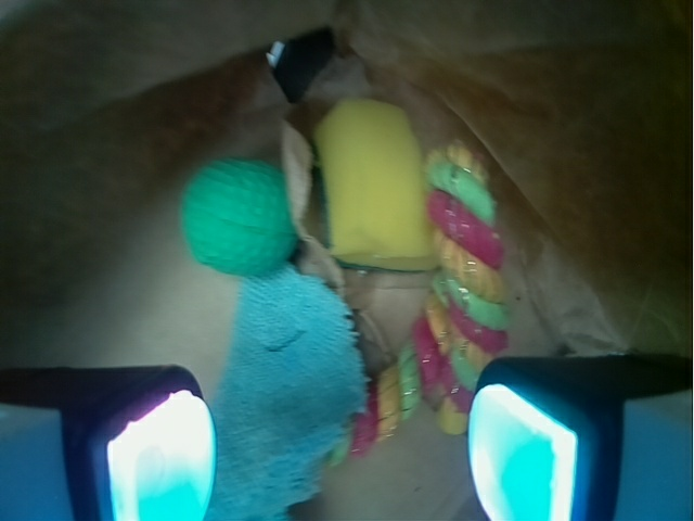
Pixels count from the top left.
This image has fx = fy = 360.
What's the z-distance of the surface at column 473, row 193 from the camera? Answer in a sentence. The surface at column 473, row 193 lies at roughly 3.8 in from the camera.
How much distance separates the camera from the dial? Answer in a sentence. I can't spot any dial.
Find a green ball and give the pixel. column 238, row 215
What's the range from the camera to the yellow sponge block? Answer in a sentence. The camera sees the yellow sponge block at a depth of 4.5 in.
